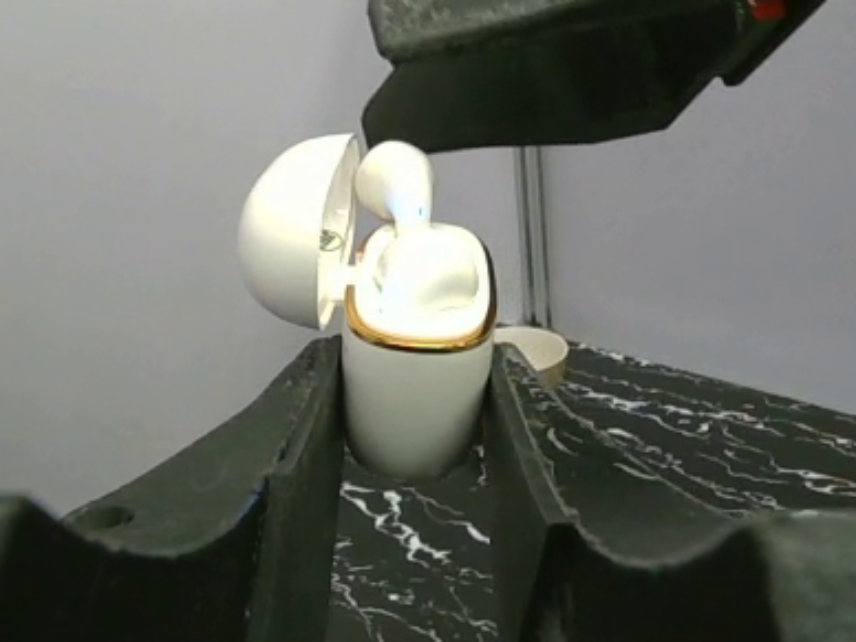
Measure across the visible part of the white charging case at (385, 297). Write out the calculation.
Actual size: about 5.1 cm
Edges: (290, 147), (473, 436)
Apparent size = sqrt((473 - 290)^2 + (436 - 147)^2) = 342 px
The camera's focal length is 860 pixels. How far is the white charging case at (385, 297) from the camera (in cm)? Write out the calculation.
Depth = focal length * actual size / apparent size = 860 * 5.1 / 342 = 12.8 cm
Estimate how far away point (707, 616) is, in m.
0.042
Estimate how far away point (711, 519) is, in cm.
7.6
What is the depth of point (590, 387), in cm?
90.9
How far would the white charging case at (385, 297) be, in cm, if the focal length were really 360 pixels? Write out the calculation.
Depth = focal length * actual size / apparent size = 360 * 5.1 / 342 = 5.4 cm
